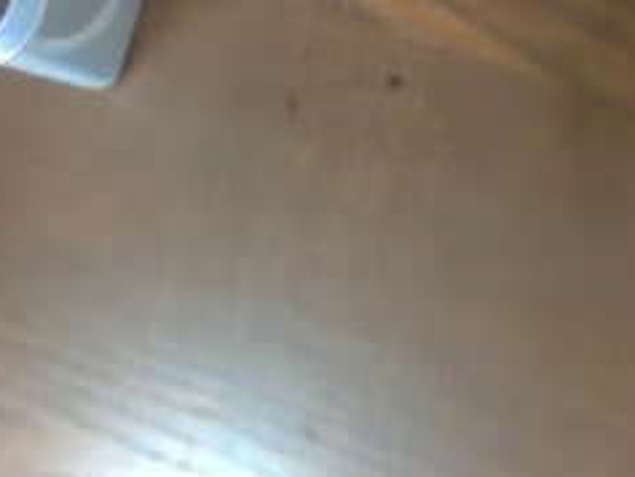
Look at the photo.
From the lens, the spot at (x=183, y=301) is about 33.3 cm away.
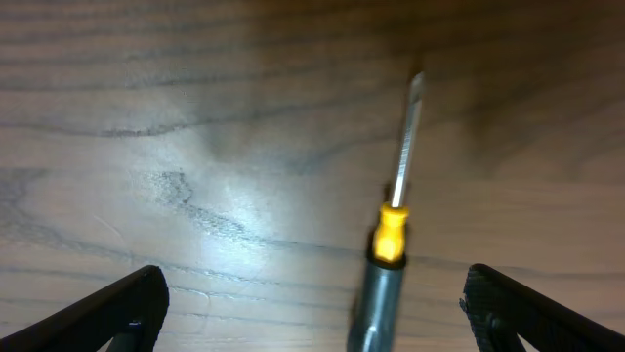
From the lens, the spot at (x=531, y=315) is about 6.7 cm away.
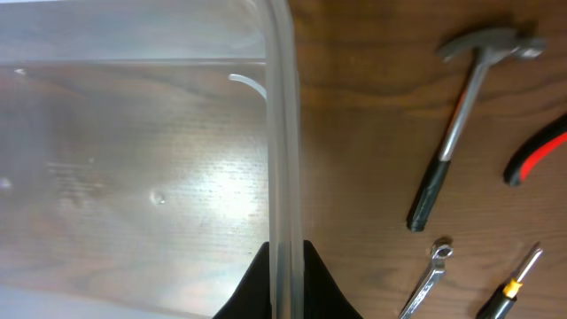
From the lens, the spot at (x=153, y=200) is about 26.1 cm away.
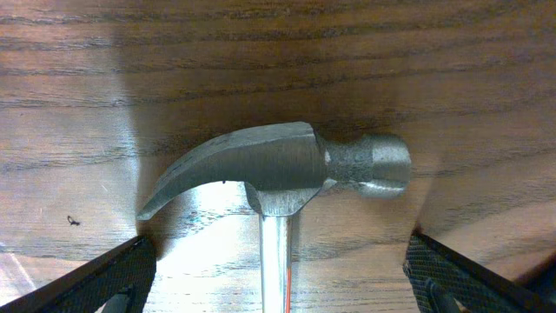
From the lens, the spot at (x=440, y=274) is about 7.7 cm away.
